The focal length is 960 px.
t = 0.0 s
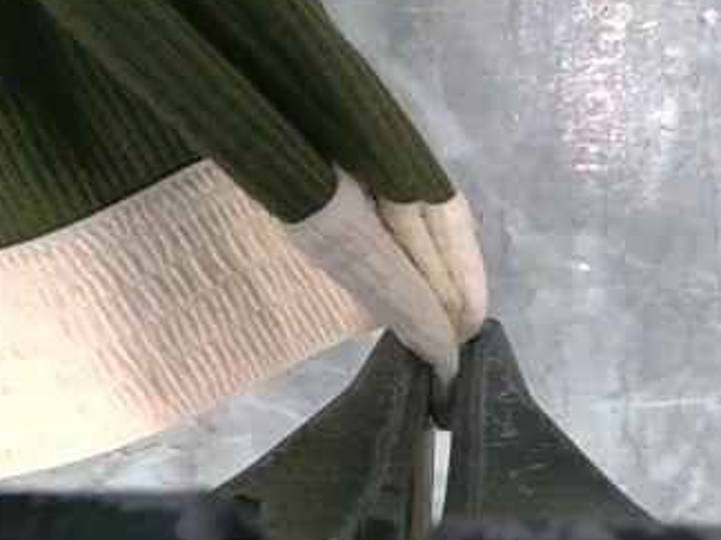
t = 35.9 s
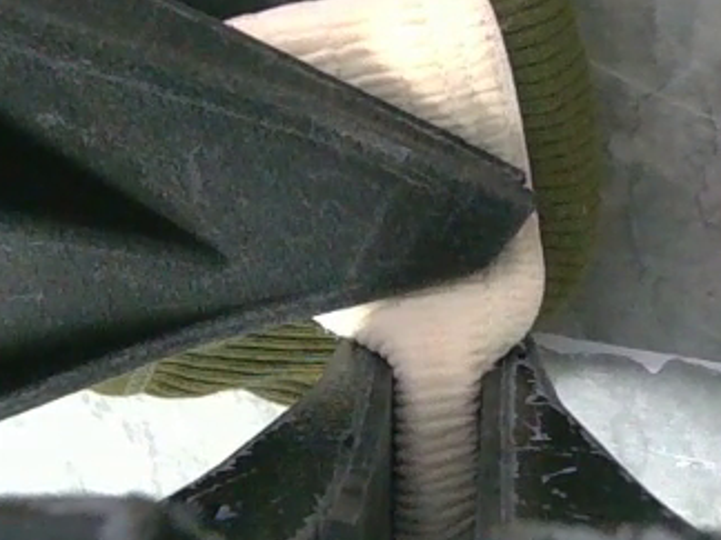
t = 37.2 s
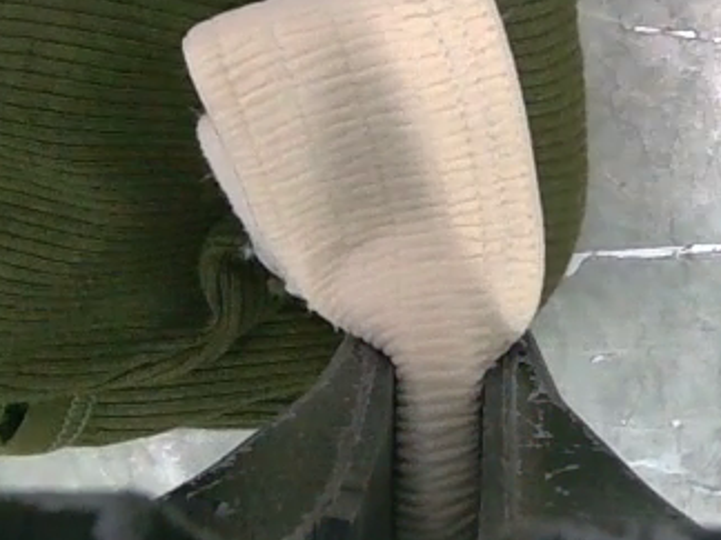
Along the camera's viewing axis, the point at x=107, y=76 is 0.137 m out.
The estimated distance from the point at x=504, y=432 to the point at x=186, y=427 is 0.079 m.
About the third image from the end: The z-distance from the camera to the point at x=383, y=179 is 0.114 m.
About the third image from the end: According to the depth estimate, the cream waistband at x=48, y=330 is 0.155 m from the camera.
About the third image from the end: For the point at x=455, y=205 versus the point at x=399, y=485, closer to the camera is the point at x=399, y=485.
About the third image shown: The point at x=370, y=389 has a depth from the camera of 0.109 m.
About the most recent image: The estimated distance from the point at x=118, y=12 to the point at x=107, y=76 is 0.009 m.
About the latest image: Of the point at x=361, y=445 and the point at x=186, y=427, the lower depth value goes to the point at x=361, y=445.
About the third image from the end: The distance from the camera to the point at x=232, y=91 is 0.108 m.
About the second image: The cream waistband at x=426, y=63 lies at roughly 0.110 m from the camera.
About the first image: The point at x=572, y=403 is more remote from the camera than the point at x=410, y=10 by 0.034 m.
